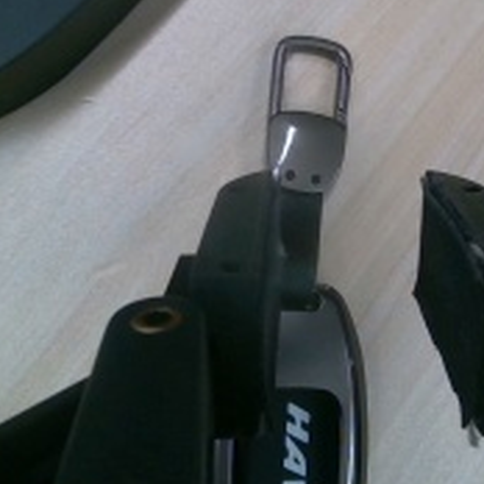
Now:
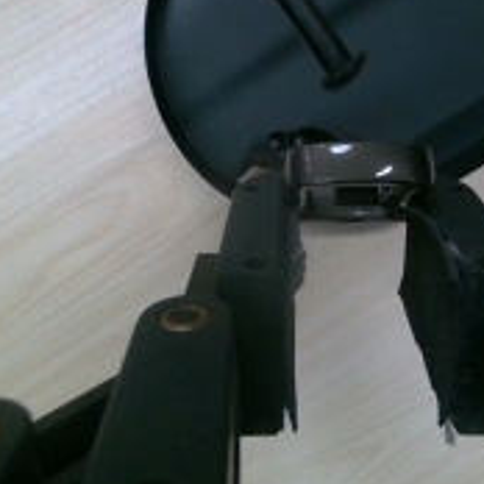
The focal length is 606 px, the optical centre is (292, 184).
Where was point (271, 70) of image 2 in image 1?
out of view
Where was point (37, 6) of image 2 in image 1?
out of view
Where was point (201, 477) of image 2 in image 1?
on the gripper
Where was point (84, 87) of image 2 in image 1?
out of view
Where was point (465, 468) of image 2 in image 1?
out of view
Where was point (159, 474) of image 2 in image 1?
on the gripper
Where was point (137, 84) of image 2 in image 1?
out of view
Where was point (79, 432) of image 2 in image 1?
on the gripper
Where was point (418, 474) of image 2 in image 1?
out of view
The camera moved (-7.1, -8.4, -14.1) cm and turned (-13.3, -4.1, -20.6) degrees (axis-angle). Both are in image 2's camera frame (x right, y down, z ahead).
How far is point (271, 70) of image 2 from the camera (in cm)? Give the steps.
Same point in image 1: out of view, so can't triangulate
Estimated depth ≈ 26.8 cm
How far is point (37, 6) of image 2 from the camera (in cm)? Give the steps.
Same point in image 1: out of view, so can't triangulate
Estimated depth ≈ 25.5 cm
